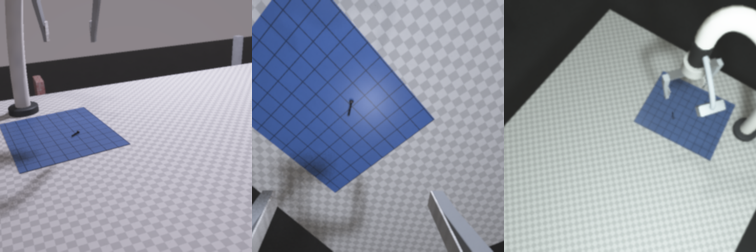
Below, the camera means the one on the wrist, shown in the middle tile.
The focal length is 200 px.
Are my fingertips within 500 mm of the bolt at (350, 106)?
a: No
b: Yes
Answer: b
